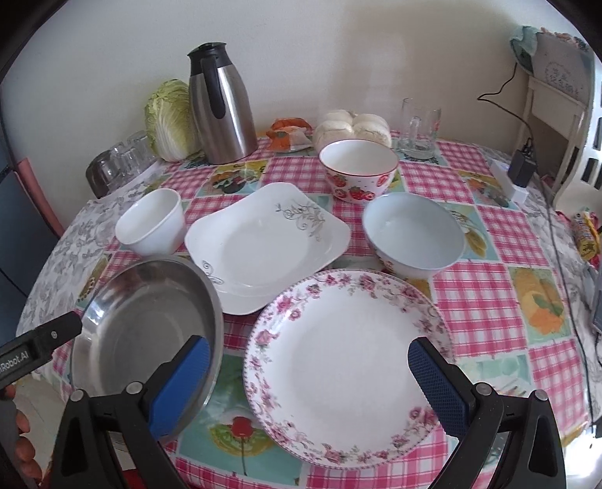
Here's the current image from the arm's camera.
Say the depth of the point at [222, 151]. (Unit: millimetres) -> 472 millimetres.
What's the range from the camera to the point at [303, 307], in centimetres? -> 22.8 centimetres.
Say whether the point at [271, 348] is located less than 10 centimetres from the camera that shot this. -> Nope.
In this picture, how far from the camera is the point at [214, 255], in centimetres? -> 28.8 centimetres.
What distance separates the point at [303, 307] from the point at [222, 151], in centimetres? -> 39.9 centimetres.
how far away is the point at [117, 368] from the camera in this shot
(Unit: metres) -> 0.197 metres.
